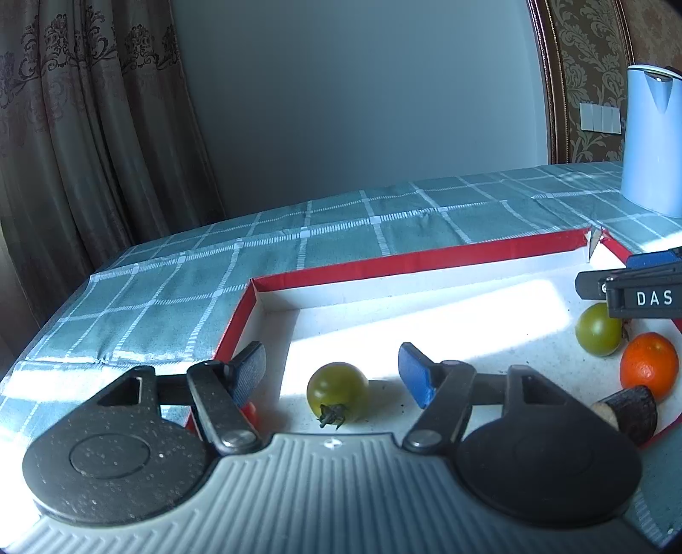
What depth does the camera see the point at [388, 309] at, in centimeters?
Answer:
Approx. 23.9 cm
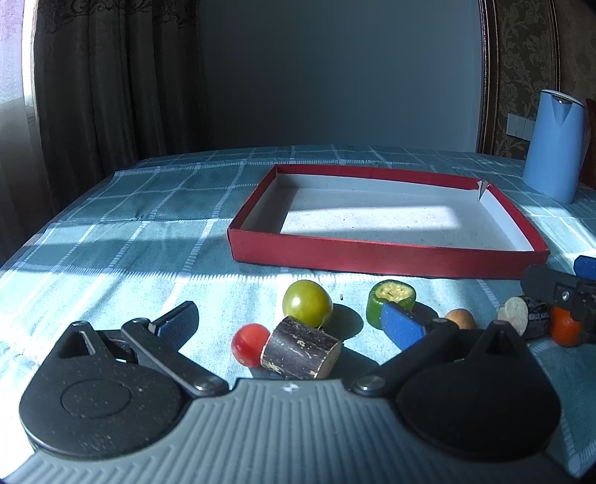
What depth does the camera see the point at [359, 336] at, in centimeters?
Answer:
Approx. 17.4 cm
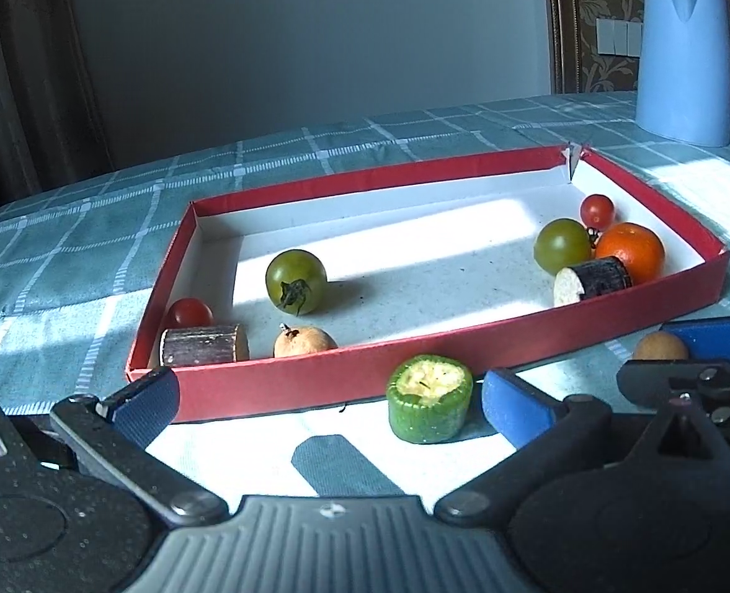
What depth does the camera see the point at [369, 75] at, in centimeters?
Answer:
Approx. 105.0 cm
